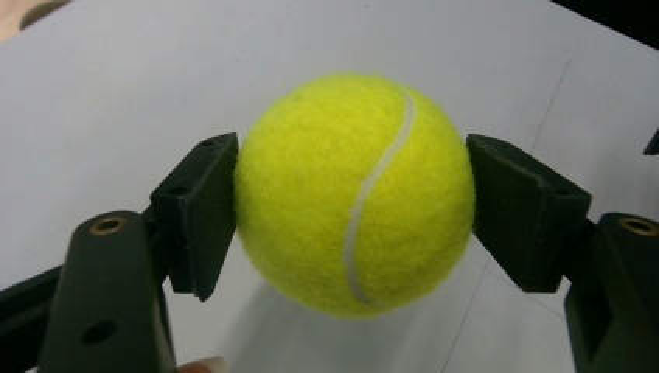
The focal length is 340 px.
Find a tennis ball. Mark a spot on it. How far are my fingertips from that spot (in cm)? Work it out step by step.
Where the fingertips would meet: pixel (344, 171), depth ≈ 10.8 cm
Tennis ball: pixel (353, 174), depth ≈ 7.8 cm
Forward = object depth − fingertip depth = 7.8 − 10.8 = -3.0 cm
Right of the fingertips ≈ 0.1 cm
Down from the fingertips ≈ 0.2 cm
Total distance = √(forward² + right² + down²) = √((-3.0)² + 0.1² + 0.2²) = 3.0 cm
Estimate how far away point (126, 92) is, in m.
0.193
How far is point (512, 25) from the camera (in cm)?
26.6
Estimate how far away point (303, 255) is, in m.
0.084
